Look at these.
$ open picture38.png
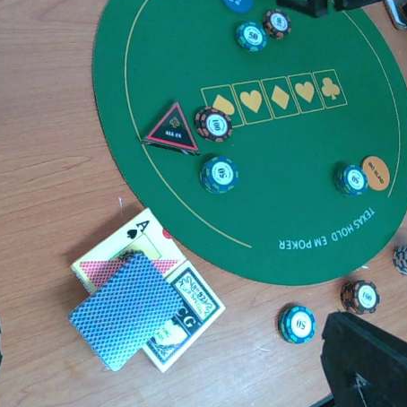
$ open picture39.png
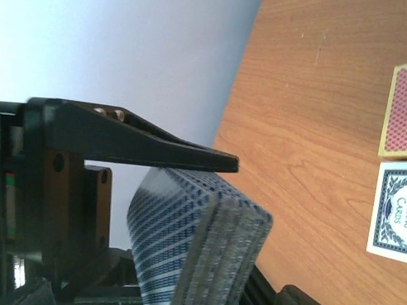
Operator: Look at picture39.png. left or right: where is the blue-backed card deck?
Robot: right
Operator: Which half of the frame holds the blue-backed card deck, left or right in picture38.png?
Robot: left
